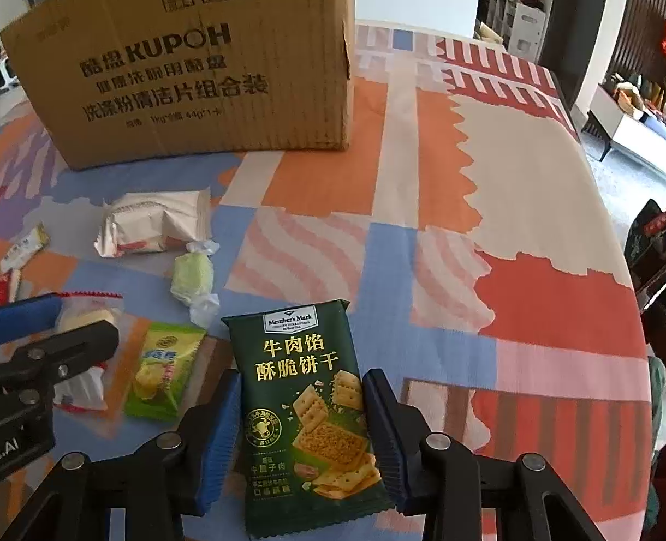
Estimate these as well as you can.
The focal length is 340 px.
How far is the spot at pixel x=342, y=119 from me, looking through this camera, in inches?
7.4 inches or so.

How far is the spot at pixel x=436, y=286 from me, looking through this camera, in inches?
6.1 inches or so.

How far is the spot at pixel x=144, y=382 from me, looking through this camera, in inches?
4.4 inches or so.

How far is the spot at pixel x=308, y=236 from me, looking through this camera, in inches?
6.7 inches or so.

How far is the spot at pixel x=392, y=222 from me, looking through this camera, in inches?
6.9 inches or so.

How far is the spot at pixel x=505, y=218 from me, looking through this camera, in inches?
7.1 inches or so.

